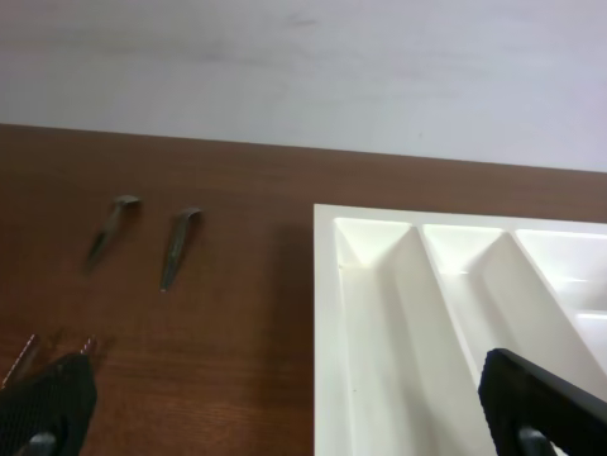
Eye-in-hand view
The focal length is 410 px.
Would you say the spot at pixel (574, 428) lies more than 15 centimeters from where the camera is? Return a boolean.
false
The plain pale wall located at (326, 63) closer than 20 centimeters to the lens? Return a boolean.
false
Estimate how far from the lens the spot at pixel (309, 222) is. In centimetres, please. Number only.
44.5
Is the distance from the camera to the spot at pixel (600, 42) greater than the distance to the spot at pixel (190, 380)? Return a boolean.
true
